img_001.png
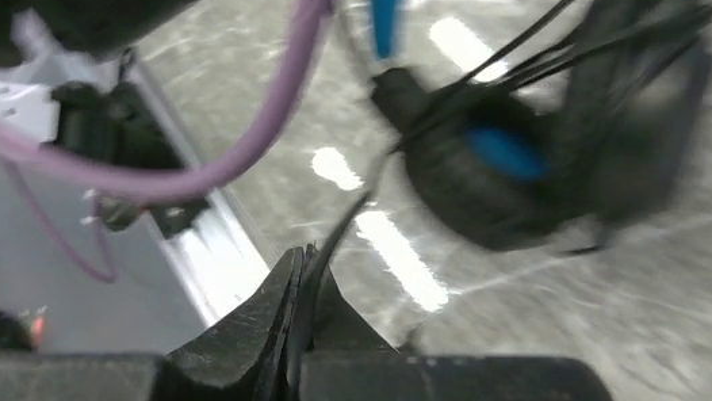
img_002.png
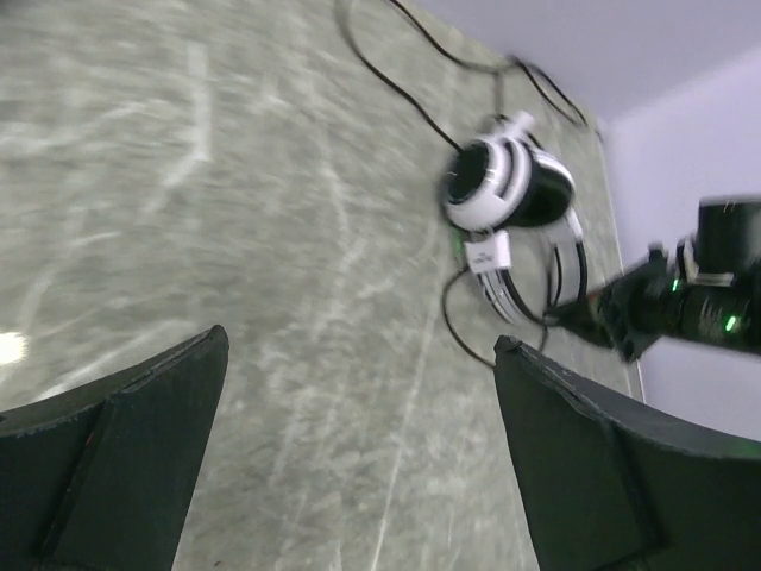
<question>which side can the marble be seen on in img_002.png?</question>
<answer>Left</answer>
